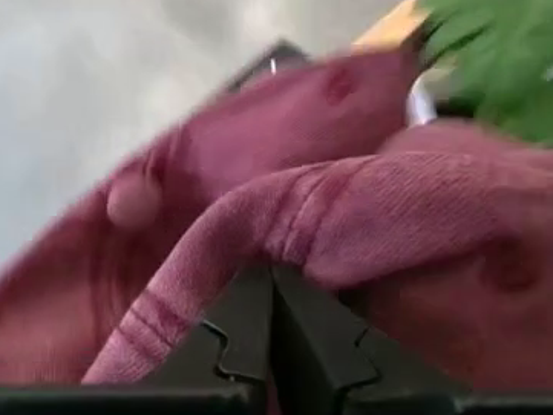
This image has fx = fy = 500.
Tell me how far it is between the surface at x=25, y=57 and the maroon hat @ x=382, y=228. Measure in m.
approximately 1.64 m
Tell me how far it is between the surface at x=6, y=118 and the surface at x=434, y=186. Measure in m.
approximately 1.54 m
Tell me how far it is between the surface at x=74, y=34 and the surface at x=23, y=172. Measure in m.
approximately 0.49 m
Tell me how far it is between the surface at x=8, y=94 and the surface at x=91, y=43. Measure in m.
approximately 0.29 m
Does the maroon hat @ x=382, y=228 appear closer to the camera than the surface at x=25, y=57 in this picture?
yes
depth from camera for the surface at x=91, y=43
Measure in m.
approximately 1.48 m
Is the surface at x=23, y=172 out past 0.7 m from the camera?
yes
